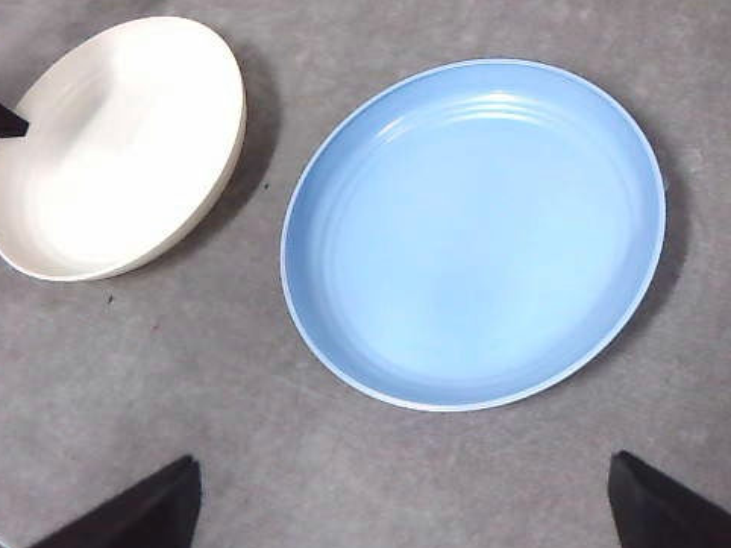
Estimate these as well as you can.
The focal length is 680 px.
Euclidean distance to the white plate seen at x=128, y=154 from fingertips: 41.5 centimeters
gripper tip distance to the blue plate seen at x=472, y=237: 25.7 centimeters
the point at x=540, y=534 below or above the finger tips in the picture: below
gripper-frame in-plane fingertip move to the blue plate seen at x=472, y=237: right: 3.6 centimeters; down: 2.4 centimeters
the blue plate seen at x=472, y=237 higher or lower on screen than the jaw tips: higher
